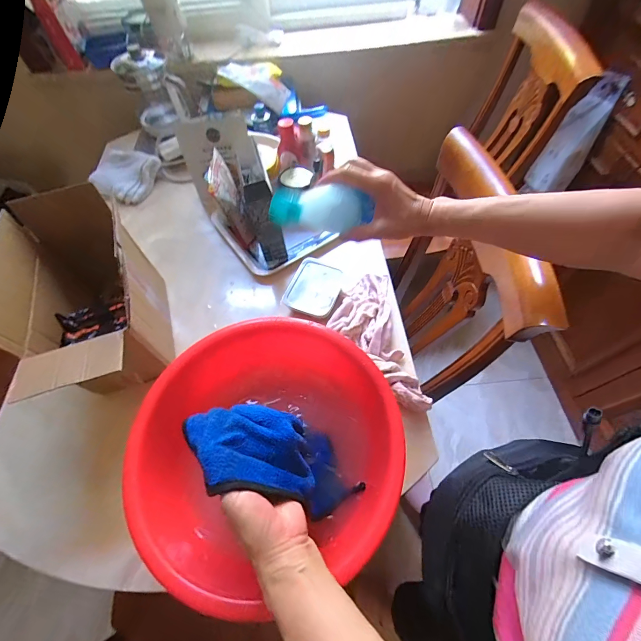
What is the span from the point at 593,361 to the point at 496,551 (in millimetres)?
1201

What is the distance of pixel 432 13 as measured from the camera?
3.948 feet

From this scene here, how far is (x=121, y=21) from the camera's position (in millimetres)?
1021

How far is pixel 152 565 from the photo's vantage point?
0.386 m

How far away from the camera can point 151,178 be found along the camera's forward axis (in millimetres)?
950

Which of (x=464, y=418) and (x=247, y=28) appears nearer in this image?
(x=247, y=28)

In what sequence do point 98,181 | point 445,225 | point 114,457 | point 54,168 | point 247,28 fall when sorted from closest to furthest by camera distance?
point 445,225, point 114,457, point 98,181, point 247,28, point 54,168

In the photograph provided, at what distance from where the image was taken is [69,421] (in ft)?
2.010

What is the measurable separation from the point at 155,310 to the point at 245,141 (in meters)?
0.467

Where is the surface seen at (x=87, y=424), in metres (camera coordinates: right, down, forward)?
(-0.440, 0.197, 0.614)

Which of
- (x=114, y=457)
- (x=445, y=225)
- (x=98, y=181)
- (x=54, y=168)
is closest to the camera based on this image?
(x=445, y=225)

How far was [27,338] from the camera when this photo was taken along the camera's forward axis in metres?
0.500

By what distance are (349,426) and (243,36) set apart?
1.319 metres

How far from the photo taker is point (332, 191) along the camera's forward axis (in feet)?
1.312

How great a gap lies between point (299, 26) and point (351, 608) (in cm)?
161.1

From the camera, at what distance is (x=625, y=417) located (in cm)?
104.7

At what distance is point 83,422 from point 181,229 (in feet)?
1.707

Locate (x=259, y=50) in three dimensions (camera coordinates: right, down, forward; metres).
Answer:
(-0.212, -0.938, 1.129)

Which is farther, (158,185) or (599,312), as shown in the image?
(599,312)

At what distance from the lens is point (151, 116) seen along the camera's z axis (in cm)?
102.7

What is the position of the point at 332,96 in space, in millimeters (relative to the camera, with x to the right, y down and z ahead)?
(52, -939, 1361)

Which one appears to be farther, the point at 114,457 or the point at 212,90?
the point at 212,90

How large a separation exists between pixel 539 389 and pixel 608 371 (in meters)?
0.328
